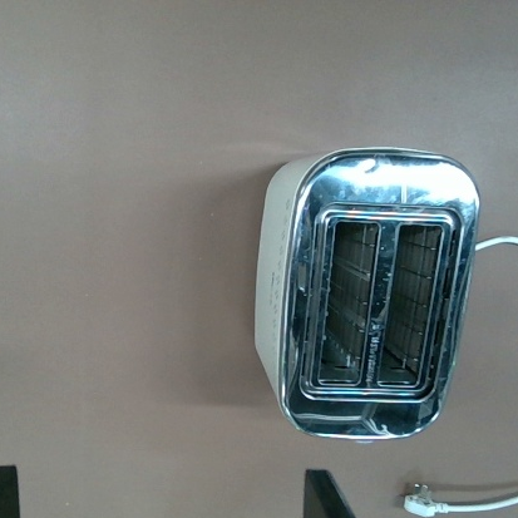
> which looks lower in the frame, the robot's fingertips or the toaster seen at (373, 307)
the robot's fingertips
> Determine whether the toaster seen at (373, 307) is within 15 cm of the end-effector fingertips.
no
